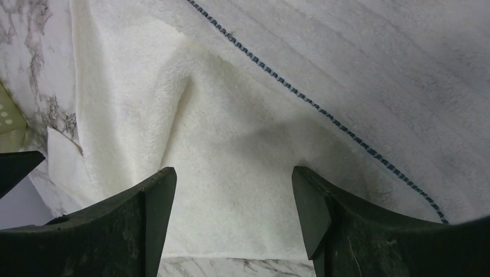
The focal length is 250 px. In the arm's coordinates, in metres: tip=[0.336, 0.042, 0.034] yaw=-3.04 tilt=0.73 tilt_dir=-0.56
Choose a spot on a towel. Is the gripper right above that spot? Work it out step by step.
Towel: pixel (235, 89)
Going straight down, the gripper lands at: (257, 154)
Error right in the picture ≈ -0.016 m
Error up in the picture ≈ 0.042 m
Picture right, in the arm's axes = (cos(yaw), sin(yaw)) = (cos(-3.04), sin(-3.04)) = (-0.995, -0.101)
Picture up, in the arm's axes = (-sin(yaw), cos(yaw)) = (0.101, -0.995)
Move = error right × picture right + error up × picture up = -0.016 × (-0.995, -0.101) + 0.042 × (0.101, -0.995) = (0.020, -0.040) m
Target = tip + move = (0.336, 0.042) + (0.020, -0.040) = (0.356, 0.002) m
Length of the move = √(0.020² + (-0.040)²) = 0.045 m
Lined up (within 0.02 m)? 0.045 ≥ 0.02, so no
